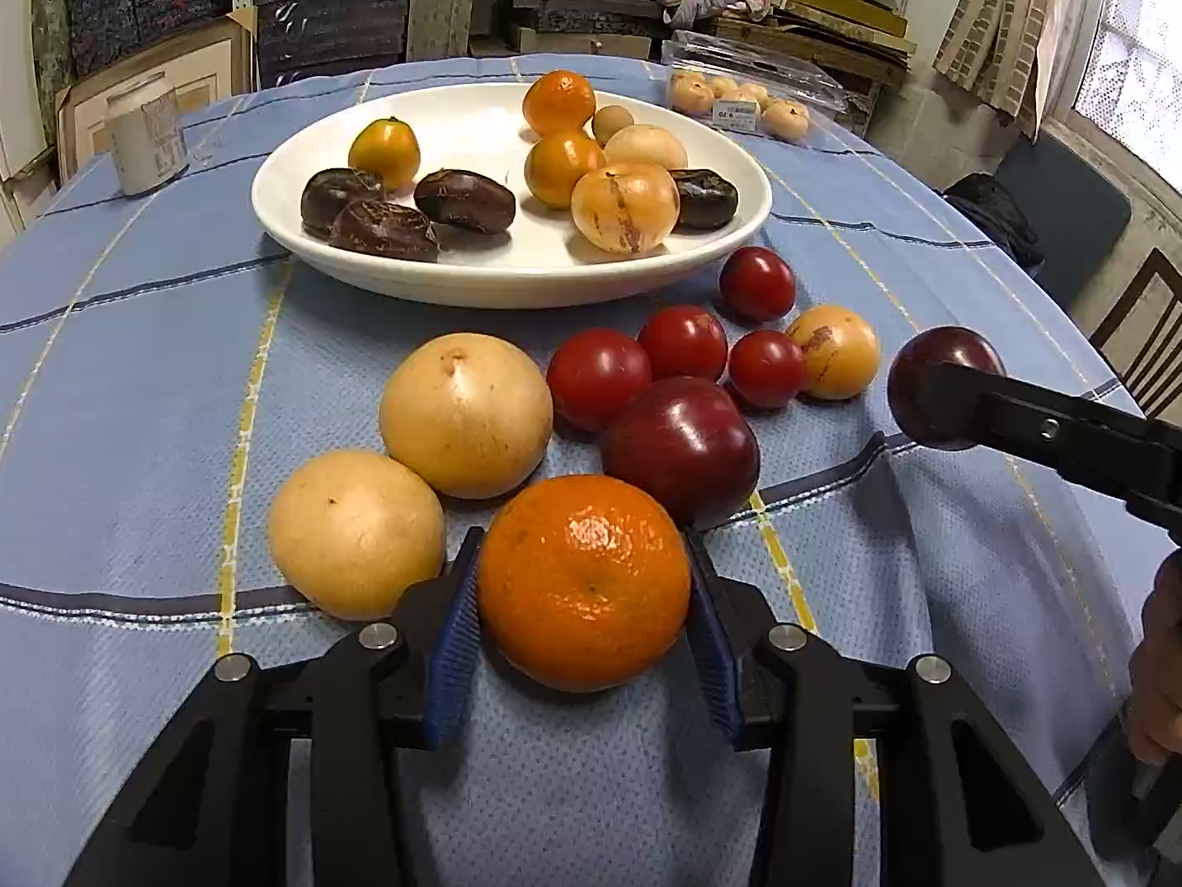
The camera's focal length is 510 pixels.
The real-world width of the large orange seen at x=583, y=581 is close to 0.043m.
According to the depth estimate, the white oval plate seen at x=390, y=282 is 0.153m from the camera.
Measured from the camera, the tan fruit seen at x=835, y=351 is 0.164m away.
